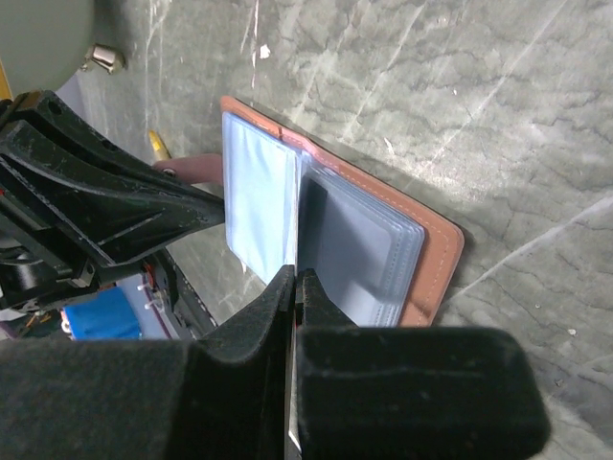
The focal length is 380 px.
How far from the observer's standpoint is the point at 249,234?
0.731 feet

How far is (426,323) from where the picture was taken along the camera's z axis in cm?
13.8

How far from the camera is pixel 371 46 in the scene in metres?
0.13

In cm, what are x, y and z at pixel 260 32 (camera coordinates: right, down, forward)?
(-2.6, -9.3, 17.8)

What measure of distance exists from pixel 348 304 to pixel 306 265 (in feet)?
0.10

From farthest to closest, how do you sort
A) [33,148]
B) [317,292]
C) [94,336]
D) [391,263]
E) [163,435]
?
[94,336], [33,148], [391,263], [317,292], [163,435]

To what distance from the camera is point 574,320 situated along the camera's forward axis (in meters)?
0.10

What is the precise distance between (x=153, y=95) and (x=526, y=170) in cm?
30.9

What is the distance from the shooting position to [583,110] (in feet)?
0.29

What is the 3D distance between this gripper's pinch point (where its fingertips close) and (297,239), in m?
0.04

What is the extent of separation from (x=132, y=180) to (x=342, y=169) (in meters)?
0.14

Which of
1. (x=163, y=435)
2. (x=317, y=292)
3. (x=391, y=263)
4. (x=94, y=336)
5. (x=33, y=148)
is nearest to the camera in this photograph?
(x=163, y=435)

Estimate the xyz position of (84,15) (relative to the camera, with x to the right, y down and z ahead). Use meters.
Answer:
(-0.192, -0.177, 0.312)

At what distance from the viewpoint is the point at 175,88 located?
27.8cm

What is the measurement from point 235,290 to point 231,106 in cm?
14.7

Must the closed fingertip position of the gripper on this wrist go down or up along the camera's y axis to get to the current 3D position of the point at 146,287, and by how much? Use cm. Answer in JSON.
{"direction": "down", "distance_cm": 7.4}

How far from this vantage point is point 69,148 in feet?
0.68

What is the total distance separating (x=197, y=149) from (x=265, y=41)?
0.400 ft

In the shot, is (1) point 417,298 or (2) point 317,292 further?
(1) point 417,298

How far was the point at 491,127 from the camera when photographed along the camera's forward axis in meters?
0.11

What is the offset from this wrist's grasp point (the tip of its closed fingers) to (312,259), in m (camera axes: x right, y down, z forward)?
(0.003, -0.002, 0.029)

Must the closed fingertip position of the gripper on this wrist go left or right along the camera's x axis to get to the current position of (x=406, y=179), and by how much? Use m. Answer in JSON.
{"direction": "right", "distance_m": 0.036}

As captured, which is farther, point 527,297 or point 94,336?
point 94,336

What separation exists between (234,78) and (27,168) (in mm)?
116

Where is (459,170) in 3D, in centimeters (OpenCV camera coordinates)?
(4.6, -1.8, 11.8)

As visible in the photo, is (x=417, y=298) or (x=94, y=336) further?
(x=94, y=336)

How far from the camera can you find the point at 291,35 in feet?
0.53
